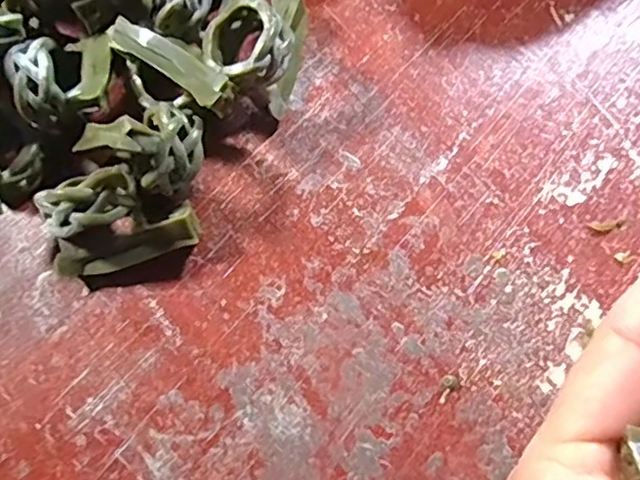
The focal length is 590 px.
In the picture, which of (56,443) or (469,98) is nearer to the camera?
(56,443)

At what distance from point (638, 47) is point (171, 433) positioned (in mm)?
178

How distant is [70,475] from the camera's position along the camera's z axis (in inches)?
6.03

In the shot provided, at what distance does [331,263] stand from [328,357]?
1.02 inches

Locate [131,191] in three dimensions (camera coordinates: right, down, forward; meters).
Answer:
(-0.050, -0.013, 0.159)

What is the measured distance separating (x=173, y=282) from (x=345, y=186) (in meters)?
0.056

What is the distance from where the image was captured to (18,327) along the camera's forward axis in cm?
16.4

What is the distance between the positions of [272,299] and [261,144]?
47 millimetres

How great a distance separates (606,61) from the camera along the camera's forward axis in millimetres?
180

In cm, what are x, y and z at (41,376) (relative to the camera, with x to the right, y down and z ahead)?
(-7.5, 3.7, 16.1)

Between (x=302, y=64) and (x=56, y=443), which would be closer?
(x=56, y=443)

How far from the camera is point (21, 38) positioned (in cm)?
16.3

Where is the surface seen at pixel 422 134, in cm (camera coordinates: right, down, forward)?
(3.0, -3.1, 17.5)

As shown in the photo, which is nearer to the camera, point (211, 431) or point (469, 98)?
point (211, 431)

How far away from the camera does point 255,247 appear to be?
168 millimetres

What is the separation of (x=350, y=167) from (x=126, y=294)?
7.3 cm

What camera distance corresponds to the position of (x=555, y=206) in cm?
16.7

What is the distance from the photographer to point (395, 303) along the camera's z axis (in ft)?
0.531

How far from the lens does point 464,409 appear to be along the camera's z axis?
0.503 ft

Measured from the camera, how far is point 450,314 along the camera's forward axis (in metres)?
0.160

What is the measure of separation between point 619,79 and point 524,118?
0.033 m
